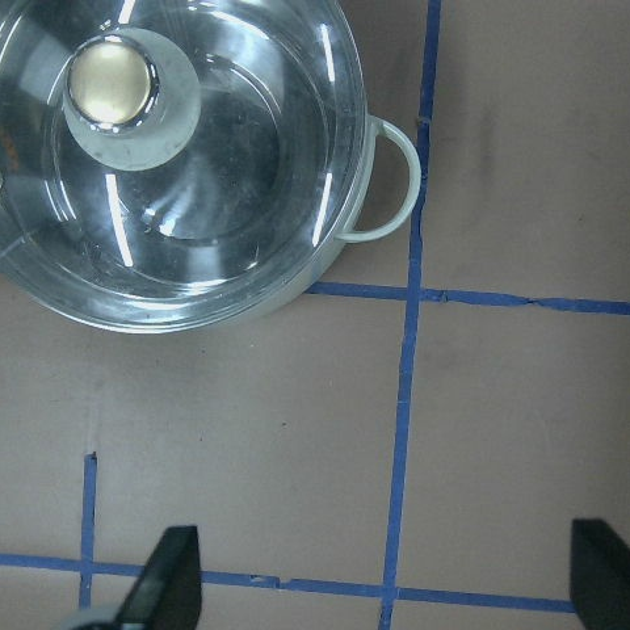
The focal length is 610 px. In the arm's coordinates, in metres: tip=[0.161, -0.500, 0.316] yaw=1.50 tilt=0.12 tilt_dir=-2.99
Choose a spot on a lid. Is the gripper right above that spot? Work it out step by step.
Lid: at (151, 158)
Going straight down, the gripper lands at: (364, 390)
Offset right in the picture ≈ -0.106 m
Offset up in the picture ≈ 0.139 m
Picture right, in the arm's axes = (cos(yaw), sin(yaw)) = (cos(1.50), sin(1.50)) = (0.071, 0.997)
Picture up, in the arm's axes = (-sin(yaw), cos(yaw)) = (-0.997, 0.071)
Move = offset right × picture right + offset up × picture up = -0.106 × (0.071, 0.997) + 0.139 × (-0.997, 0.071) = (-0.146, -0.096) m
Target = tip + move = (0.161, -0.500) + (-0.146, -0.096) = (0.015, -0.596) m
Distance to move = √((-0.146)² + (-0.096)²) = 0.175 m
Lined up (within 0.02 m)? 0.175 ≥ 0.02, so no
